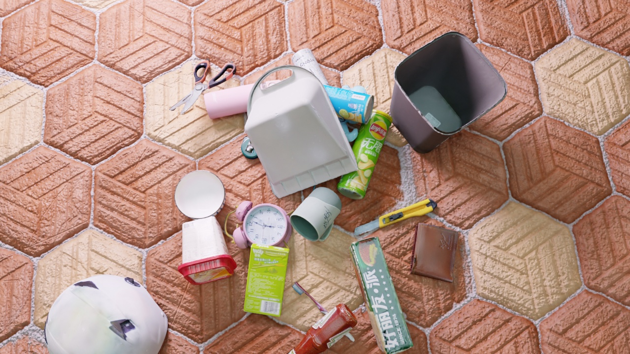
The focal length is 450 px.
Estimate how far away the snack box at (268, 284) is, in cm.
101.0
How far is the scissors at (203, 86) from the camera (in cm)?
112.0
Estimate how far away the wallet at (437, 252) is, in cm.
105.7
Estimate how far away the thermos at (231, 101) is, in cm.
112.4
